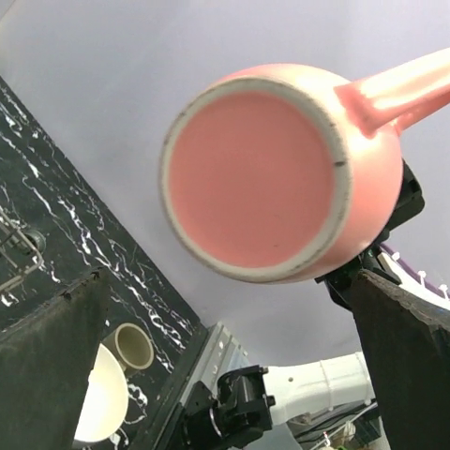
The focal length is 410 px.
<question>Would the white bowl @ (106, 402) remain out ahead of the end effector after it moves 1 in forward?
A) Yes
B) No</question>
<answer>A) Yes</answer>
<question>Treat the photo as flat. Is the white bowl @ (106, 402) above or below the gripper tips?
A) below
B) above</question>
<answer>A) below</answer>
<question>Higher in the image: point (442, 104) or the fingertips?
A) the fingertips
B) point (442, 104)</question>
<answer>B) point (442, 104)</answer>
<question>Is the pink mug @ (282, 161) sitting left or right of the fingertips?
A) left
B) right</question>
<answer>B) right</answer>
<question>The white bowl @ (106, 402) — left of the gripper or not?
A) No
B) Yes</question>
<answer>B) Yes</answer>
